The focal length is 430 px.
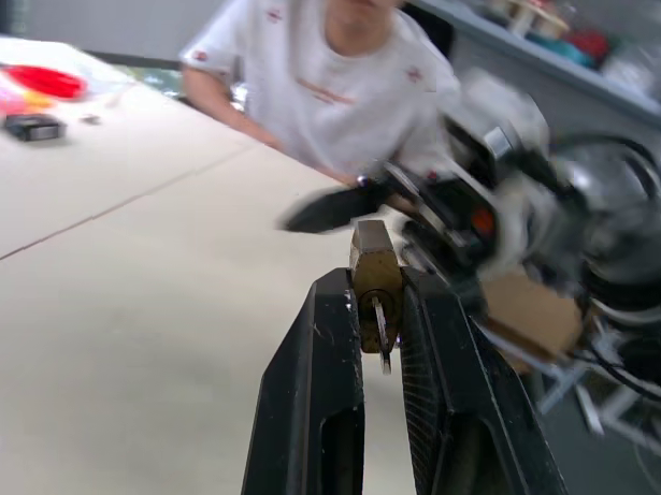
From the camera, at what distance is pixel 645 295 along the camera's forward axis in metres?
0.258

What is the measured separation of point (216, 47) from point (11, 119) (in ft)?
1.558

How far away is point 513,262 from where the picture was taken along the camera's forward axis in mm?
202

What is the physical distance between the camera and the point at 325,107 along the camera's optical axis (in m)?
0.769

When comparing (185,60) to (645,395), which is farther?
(185,60)

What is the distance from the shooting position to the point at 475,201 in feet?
0.641

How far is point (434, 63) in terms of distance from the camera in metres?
0.761

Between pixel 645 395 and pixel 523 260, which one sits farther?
pixel 645 395

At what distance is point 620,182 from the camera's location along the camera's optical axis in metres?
0.239

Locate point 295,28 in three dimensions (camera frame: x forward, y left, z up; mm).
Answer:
(737, 62, 384)

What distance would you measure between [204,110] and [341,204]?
2.068 ft

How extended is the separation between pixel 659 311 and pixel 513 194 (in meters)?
0.156

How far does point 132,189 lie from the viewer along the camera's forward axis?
1.253 feet

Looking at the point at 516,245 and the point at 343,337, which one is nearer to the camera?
the point at 343,337

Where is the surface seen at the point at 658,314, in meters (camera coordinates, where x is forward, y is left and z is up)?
(0.266, -0.210, -0.043)

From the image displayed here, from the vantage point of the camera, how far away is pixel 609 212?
0.239m

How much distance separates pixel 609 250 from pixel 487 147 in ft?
0.418

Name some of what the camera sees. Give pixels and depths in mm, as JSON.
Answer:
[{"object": "brass padlock", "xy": [374, 272], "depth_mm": 92}]
